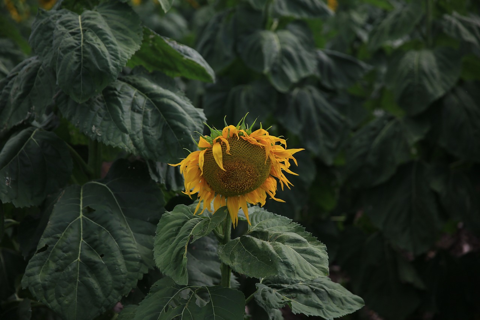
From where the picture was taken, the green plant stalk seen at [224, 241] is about 1064 millimetres away.
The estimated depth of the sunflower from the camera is 969 millimetres.
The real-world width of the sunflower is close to 173 millimetres.
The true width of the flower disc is 94 millimetres.
